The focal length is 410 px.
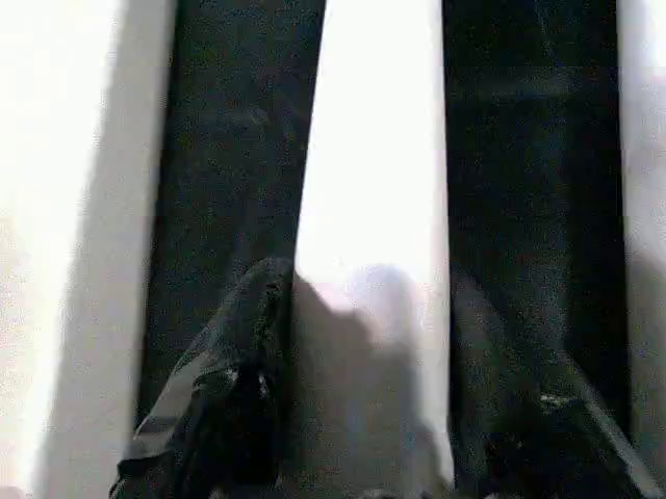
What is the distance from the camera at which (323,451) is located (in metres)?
0.092

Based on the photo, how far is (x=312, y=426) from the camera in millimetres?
93

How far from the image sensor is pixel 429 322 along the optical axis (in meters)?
0.093

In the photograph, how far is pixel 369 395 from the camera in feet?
0.303

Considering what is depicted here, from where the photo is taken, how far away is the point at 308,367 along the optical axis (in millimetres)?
96

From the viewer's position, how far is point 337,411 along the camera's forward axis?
0.093 metres

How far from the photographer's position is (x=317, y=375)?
0.312ft

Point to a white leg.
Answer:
(375, 209)

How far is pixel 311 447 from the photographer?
0.093 metres
